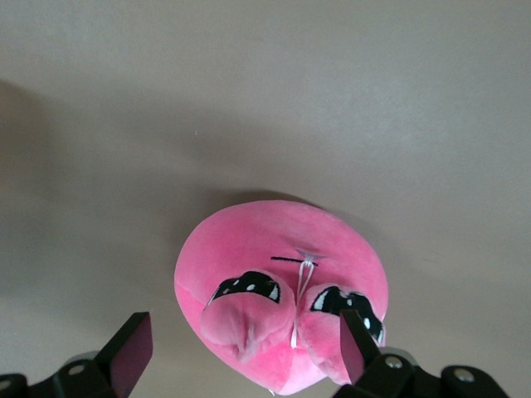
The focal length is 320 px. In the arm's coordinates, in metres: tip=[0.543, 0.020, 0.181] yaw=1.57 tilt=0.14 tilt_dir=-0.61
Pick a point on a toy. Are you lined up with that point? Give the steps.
Toy: at (266, 310)
Where the gripper would land: (264, 239)
Error right in the image: about 0.008 m
Error up in the image: about -0.016 m
Image right, in the arm's axes = (cos(yaw), sin(yaw)) = (cos(1.57), sin(1.57)) = (0.001, 1.000)
Image up, in the arm's axes = (-sin(yaw), cos(yaw)) = (-1.000, 0.001)
Move = error right * image right + error up * image up = 0.008 * (0.001, 1.000) + (-0.016) * (-1.000, 0.001) = (0.016, 0.008) m
New position = tip + move = (0.543, 0.020) + (0.016, 0.008) = (0.559, 0.028) m
Length of the move = sqrt(0.016^2 + 0.008^2) = 0.018 m
Lined up (within 0.02 m)? 0.018 < 0.02, so yes
